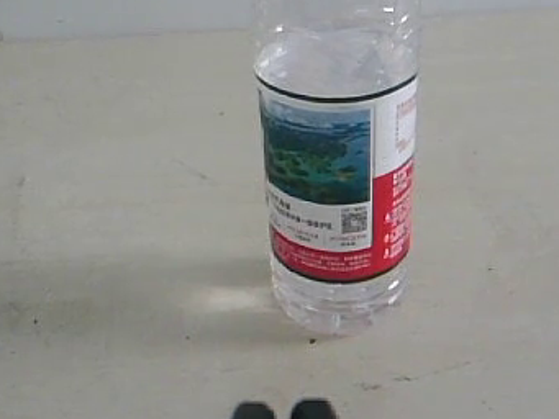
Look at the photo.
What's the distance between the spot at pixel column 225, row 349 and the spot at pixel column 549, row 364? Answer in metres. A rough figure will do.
about 0.14 metres

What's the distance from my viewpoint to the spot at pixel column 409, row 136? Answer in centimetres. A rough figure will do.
about 32 centimetres

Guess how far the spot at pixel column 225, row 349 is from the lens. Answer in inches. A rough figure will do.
about 15 inches

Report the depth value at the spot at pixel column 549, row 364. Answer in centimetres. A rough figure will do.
about 35 centimetres

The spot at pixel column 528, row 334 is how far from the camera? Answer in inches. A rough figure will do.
about 14 inches

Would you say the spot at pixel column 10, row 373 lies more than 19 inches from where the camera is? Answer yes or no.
no

